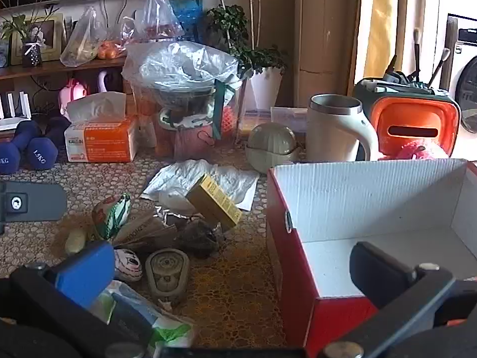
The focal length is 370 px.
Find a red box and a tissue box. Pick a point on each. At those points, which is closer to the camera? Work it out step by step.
Red box: pixel (441, 212), depth ≈ 46.2 cm
Tissue box: pixel (91, 140), depth ≈ 65.7 cm
Depths: 46.2 < 65.7
Closer: red box
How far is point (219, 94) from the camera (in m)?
0.614
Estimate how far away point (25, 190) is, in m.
0.150
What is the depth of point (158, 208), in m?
0.447
